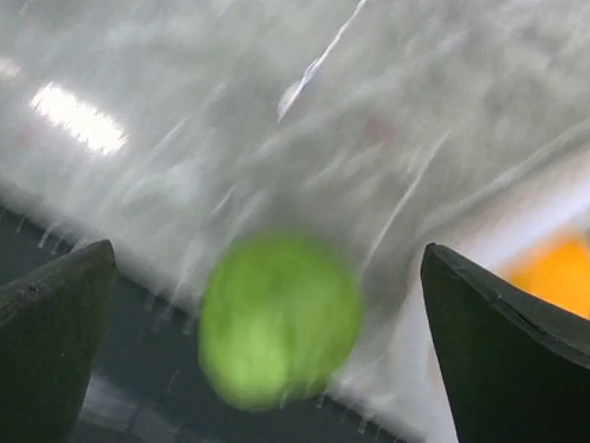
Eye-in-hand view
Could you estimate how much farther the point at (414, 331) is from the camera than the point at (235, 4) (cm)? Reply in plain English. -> The point at (414, 331) is farther by 5.9 centimetres.
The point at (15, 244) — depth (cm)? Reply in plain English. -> 26.8 centimetres or so.
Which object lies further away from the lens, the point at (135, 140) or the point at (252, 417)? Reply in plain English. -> The more distant is the point at (252, 417).
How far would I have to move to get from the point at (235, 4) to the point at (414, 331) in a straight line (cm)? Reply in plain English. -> Estimated: 20.0 centimetres.
